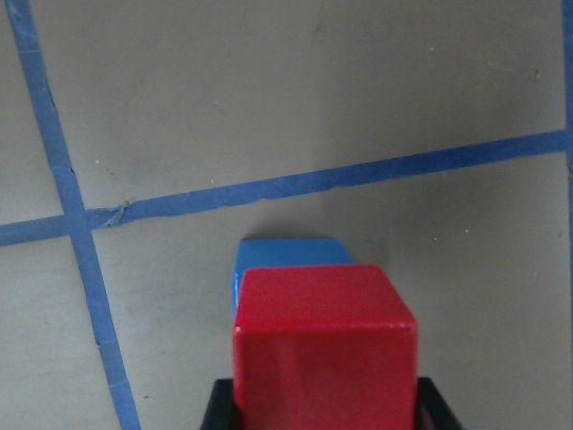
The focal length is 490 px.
To point directly at the red block at 327,333, which way does the arm need to shift in the wrist camera view, upward or downward? Tell me briefly. Go up.
How far is the blue block at 298,251 displaced sideways from the gripper fingers? Tell me briefly. It's 0.6cm left.
Is it an upward or downward move in the gripper's image to point at the blue block at 298,251? Tell me briefly. Nudge it up.
what depth is the red block at 327,333 at
Tell me briefly. I'd say 13.4cm.
